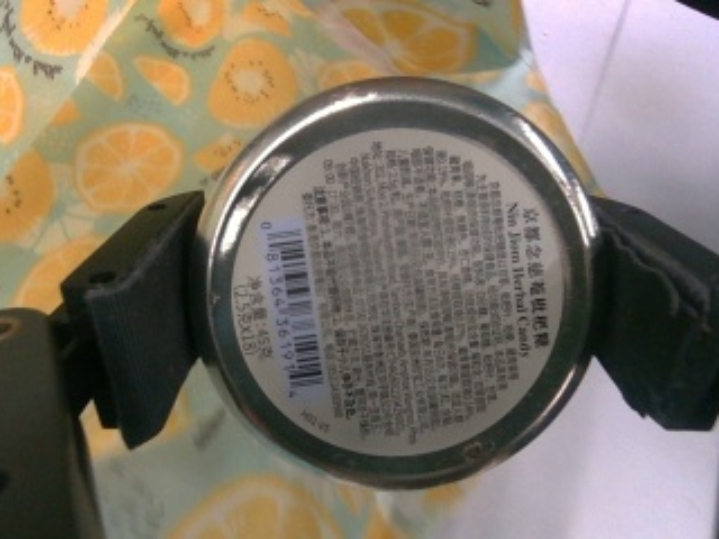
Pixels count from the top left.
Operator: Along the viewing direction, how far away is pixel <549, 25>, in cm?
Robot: It's about 30.7cm away.
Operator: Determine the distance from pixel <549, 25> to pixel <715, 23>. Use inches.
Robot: The distance is about 5.0in.
